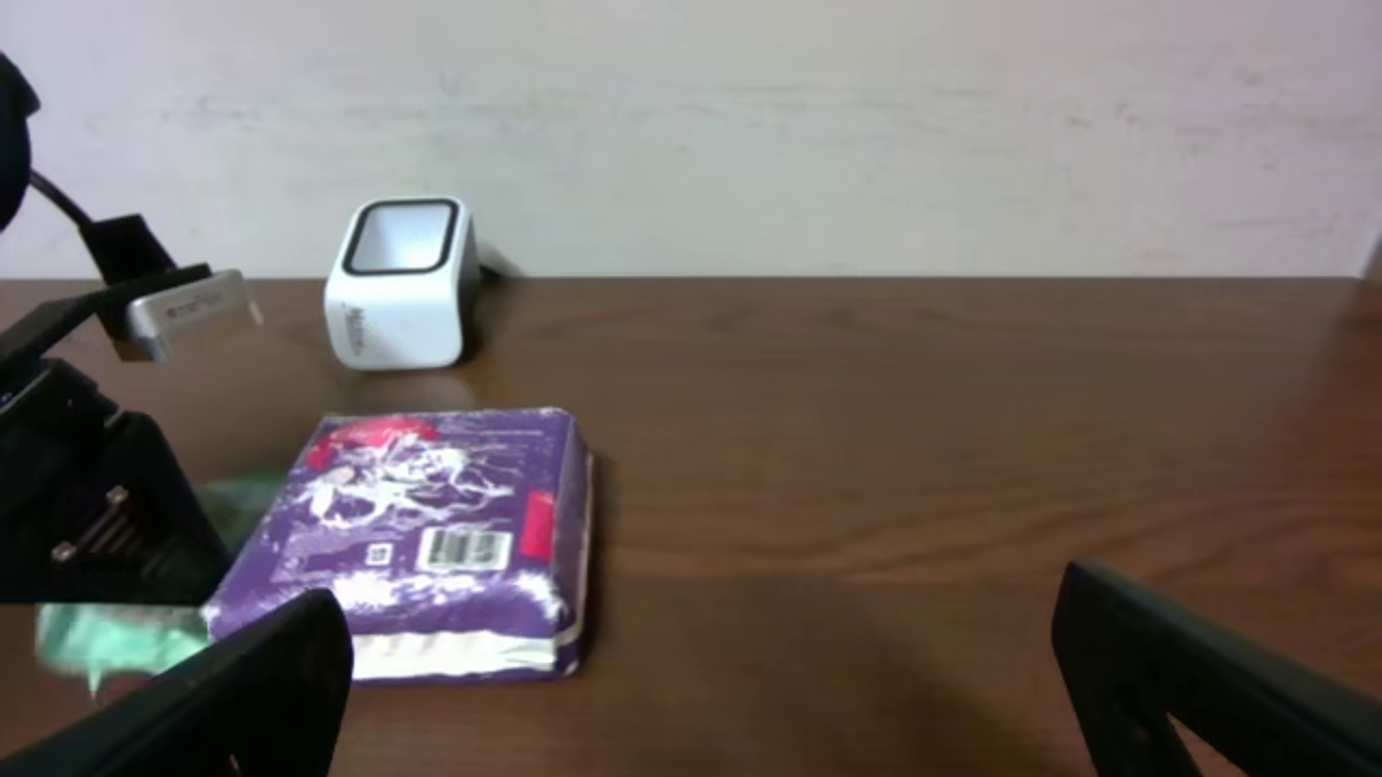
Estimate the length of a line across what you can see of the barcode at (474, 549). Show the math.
Real span ≈ 3.1 cm
Edges: (422, 549), (508, 549)
Span in pixels = 508 - 422 = 86 px
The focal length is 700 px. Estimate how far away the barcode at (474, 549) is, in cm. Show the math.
Depth = focal length × real span / span in pixels = 700 × 3.1 / 86 = 25.2 cm
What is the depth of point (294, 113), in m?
0.55
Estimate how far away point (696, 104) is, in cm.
53.7
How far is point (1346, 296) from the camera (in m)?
0.55
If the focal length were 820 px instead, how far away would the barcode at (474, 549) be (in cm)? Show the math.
Depth = focal length × real span / span in pixels = 820 × 3.1 / 86 = 29.6 cm
